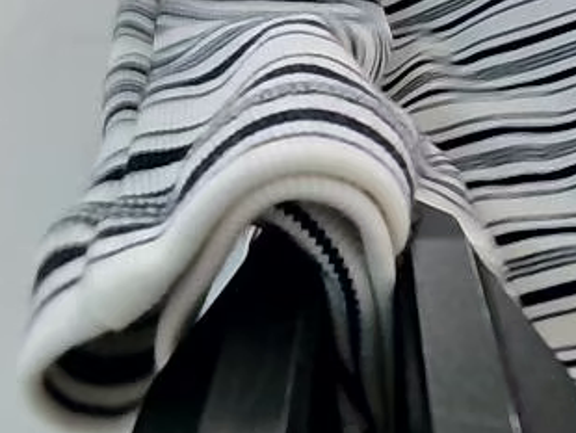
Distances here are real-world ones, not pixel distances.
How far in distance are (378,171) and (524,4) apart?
0.598 feet

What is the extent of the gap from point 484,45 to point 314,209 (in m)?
0.166

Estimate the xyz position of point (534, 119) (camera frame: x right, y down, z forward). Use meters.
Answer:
(0.081, -0.032, 0.176)

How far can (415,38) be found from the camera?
0.693ft

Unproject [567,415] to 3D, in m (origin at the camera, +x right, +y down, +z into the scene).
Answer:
(0.029, 0.020, 0.056)

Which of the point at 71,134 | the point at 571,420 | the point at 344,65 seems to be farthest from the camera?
the point at 71,134

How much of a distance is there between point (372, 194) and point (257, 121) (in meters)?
0.016

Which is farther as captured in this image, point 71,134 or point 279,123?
point 71,134

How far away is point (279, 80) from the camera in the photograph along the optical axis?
76mm

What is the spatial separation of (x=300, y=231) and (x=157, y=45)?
7.4 centimetres

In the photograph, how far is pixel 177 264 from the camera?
0.218 feet

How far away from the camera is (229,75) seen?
0.305 feet

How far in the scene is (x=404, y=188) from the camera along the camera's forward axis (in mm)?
67

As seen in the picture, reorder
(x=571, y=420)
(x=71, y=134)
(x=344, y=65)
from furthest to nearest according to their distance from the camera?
1. (x=71, y=134)
2. (x=344, y=65)
3. (x=571, y=420)

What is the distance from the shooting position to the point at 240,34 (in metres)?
0.109

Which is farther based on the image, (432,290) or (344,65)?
(344,65)

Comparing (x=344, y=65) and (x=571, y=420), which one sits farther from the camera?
(x=344, y=65)

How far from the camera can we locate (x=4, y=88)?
0.265 metres

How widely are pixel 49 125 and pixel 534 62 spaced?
0.193 m

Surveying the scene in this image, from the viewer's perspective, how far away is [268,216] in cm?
6.6

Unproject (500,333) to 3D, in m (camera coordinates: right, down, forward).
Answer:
(0.023, 0.013, 0.059)

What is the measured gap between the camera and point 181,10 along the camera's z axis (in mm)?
130
